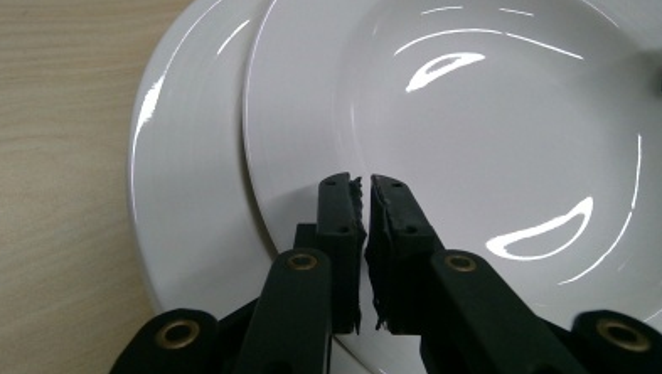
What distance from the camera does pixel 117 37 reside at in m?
0.158

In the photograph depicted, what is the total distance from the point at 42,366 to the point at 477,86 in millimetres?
196

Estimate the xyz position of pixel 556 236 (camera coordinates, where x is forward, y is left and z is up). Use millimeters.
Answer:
(161, -100, -22)

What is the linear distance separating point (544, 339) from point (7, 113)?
0.560ft

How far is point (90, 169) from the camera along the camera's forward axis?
13.1 centimetres

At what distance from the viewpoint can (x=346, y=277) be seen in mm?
78

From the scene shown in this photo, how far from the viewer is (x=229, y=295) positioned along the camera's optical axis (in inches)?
3.60

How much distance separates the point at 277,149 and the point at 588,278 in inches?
5.50

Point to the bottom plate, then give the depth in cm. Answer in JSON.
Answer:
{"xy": [191, 206], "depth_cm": 9.1}

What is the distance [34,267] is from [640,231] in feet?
0.788

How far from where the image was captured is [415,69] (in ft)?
0.549

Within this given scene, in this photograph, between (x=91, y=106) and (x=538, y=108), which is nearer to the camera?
(x=91, y=106)

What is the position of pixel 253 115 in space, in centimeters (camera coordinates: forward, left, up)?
(10.4, 2.2, 2.0)

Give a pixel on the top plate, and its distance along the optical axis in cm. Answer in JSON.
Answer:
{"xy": [479, 138], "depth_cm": 16.7}

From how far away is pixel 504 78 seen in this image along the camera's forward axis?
181 millimetres

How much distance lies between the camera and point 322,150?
0.118m

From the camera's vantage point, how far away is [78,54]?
0.148 meters

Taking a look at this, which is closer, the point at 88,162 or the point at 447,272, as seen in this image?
the point at 447,272

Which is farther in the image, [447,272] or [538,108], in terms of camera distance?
[538,108]
